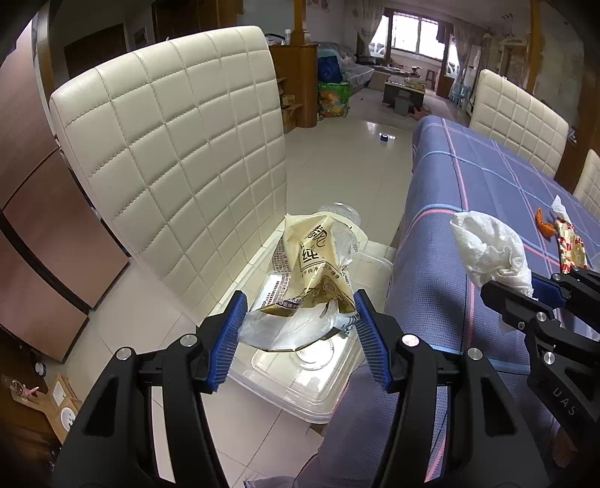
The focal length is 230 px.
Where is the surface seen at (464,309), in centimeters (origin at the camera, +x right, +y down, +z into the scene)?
(13.8, 5.7, 15.2)

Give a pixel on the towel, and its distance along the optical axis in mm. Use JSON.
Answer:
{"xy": [487, 244], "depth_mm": 108}

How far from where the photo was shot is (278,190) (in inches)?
21.88

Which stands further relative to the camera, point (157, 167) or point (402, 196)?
point (402, 196)

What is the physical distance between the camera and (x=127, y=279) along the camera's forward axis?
106.1 cm

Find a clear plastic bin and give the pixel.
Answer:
(300, 407)

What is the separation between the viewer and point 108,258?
3.181ft

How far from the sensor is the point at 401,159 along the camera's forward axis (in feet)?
5.805

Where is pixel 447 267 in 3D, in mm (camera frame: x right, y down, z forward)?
(136, 23, 182)

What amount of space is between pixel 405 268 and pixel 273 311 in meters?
0.183

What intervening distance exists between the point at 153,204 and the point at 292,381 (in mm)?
368

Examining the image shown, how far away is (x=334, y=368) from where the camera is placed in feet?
1.262

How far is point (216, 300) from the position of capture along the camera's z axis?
0.491 meters

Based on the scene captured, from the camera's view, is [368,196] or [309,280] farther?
[368,196]

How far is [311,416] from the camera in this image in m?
0.213

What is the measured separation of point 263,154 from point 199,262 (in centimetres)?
24.7

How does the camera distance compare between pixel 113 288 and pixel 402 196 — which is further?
pixel 402 196

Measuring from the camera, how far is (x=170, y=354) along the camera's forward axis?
0.065 m

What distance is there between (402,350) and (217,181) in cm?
37.8
